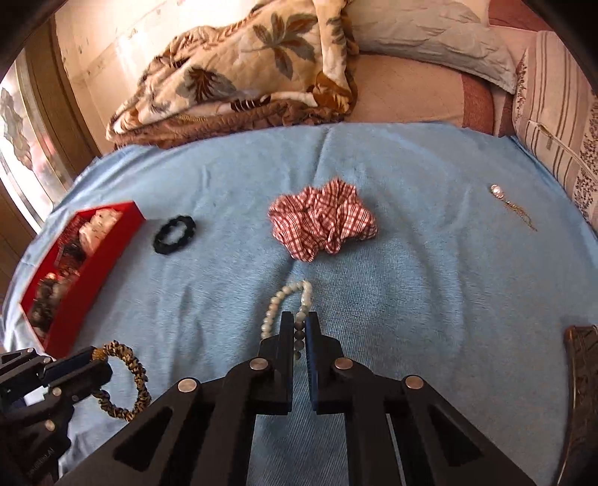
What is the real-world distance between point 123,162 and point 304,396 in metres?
0.693

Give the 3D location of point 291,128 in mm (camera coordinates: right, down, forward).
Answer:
(-6, -250, 391)

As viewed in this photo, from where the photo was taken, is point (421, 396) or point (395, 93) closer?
point (421, 396)

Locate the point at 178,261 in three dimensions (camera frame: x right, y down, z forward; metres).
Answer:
(-0.118, 0.003, 0.213)

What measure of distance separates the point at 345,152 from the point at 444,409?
31.1 cm

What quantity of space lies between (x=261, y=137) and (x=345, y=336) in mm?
379

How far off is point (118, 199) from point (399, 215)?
48.8 cm

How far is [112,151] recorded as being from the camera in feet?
1.993

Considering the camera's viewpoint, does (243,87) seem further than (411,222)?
Yes

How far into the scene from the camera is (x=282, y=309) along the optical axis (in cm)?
16.1

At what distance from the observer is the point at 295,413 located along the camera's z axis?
11.3cm

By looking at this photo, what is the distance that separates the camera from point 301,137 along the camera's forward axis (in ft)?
1.142

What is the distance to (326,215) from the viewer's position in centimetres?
17.5

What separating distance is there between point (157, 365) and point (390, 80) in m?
0.561

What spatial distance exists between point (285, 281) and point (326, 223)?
55 millimetres

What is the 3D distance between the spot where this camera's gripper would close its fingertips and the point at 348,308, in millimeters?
44

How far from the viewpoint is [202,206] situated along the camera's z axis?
265 mm

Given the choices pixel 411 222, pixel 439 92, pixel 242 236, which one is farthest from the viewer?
pixel 439 92

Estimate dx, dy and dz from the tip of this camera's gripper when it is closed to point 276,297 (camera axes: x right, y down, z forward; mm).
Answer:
(-15, -7, 38)

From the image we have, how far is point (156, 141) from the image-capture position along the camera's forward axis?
0.477 meters

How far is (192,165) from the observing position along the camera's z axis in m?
0.360

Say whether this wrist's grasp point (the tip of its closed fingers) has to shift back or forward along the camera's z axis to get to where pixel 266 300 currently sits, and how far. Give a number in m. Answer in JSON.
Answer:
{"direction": "forward", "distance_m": 0.039}

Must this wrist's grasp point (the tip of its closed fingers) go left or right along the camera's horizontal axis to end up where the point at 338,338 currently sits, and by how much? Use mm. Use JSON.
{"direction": "right", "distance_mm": 27}

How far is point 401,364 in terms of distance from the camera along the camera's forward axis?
4.75 inches

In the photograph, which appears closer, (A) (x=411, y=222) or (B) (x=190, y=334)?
(B) (x=190, y=334)

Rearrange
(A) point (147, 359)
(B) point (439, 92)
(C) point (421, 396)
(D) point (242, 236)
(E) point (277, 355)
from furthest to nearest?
(B) point (439, 92)
(D) point (242, 236)
(A) point (147, 359)
(E) point (277, 355)
(C) point (421, 396)

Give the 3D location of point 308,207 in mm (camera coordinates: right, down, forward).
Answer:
(12, -44, 195)
